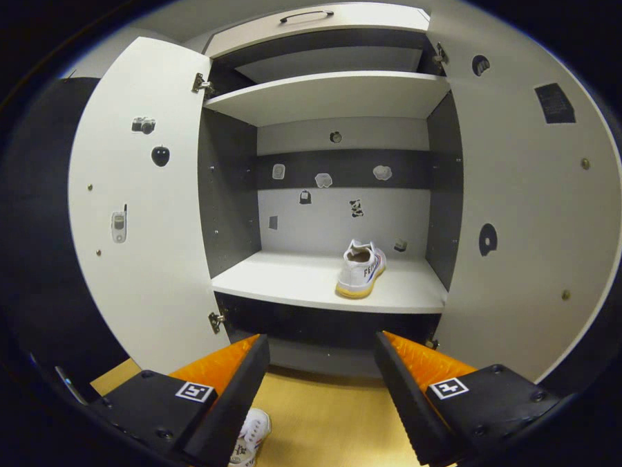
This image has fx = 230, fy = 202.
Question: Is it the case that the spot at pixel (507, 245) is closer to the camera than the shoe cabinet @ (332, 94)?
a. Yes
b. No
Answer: a. Yes

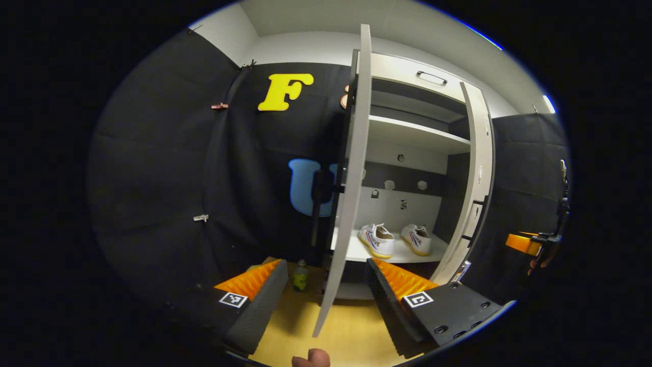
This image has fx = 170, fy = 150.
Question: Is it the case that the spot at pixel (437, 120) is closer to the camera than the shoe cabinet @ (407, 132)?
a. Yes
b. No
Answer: b. No

